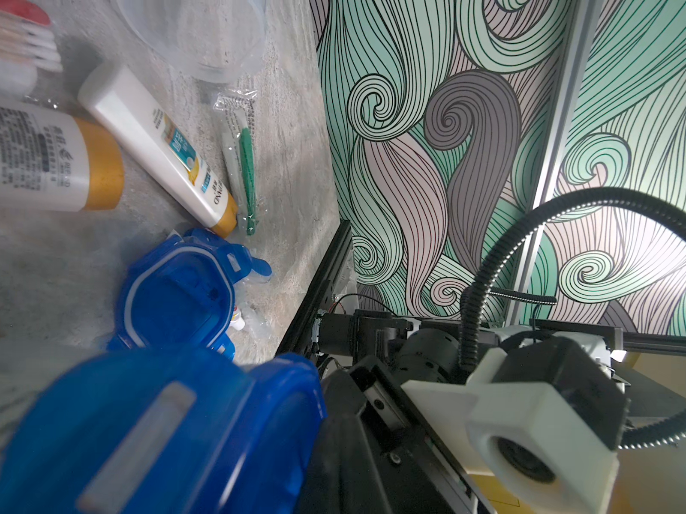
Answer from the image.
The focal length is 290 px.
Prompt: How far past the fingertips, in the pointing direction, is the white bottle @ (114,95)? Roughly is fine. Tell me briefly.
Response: 101 mm along the approach axis.

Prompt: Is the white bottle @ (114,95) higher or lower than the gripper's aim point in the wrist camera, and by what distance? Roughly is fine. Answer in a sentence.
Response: Nudge it 93 mm up.

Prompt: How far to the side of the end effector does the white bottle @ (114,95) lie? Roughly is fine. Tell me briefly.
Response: 110 mm left to line up with the white bottle @ (114,95).

